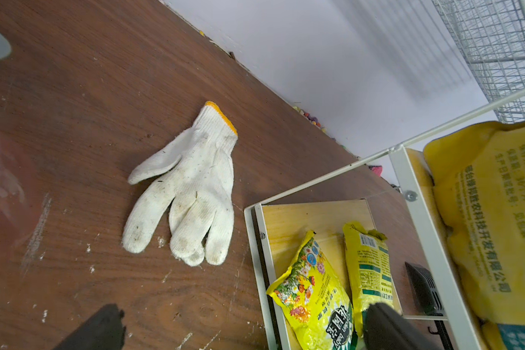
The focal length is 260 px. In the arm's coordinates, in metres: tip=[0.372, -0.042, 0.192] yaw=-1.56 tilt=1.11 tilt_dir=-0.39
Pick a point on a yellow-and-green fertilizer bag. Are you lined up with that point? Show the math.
Yellow-and-green fertilizer bag: pixel (309, 293)
Going straight down, the gripper lands at: (111, 319)
Gap right in the image ≈ 0.185 m
Gap up in the image ≈ 0.024 m
Image right, in the arm's axes = (cos(yaw), sin(yaw)) = (cos(-1.56), sin(-1.56)) = (0.011, -1.000)
Image up, in the arm's axes = (-sin(yaw), cos(yaw)) = (1.000, 0.011)
Move = gap right × image right + gap up × image up = 0.185 × (0.011, -1.000) + 0.024 × (1.000, 0.011) = (0.026, -0.185) m
Goal = tip + move = (0.372, -0.042) + (0.026, -0.185) = (0.398, -0.227) m
Distance to move = √(0.026² + (-0.185)²) = 0.187 m
Lined up (within 0.02 m)? 0.187 ≥ 0.02, so no
